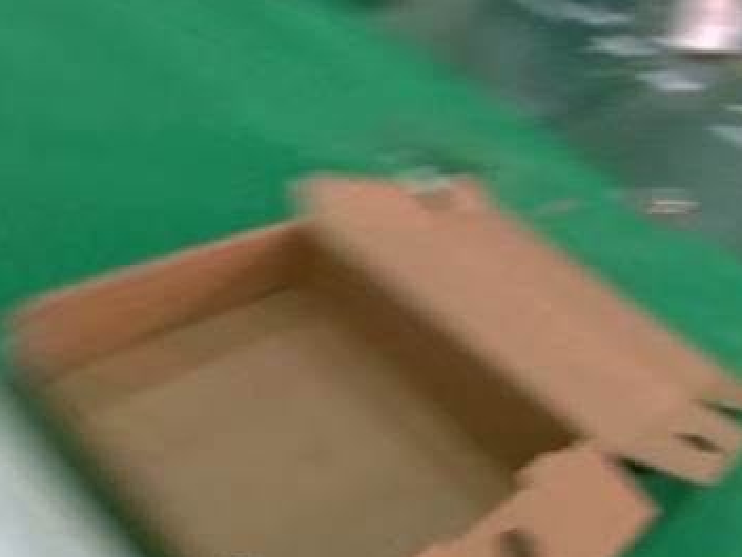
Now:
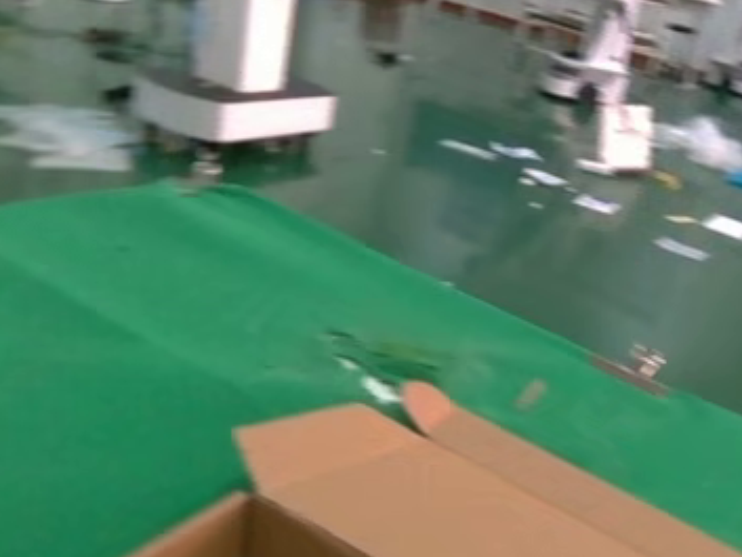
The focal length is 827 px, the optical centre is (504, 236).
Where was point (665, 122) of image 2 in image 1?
out of view
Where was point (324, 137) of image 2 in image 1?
out of view
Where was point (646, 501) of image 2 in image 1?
[634, 307]
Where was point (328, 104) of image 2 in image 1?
out of view
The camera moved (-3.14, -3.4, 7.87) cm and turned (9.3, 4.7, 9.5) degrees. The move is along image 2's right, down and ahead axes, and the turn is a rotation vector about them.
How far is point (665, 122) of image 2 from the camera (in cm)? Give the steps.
Match in image 1: out of view, so can't triangulate
Depth by eye ~ 481.3 cm
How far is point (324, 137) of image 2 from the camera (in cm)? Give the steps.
Match in image 1: out of view, so can't triangulate
Depth by eye ~ 354.0 cm
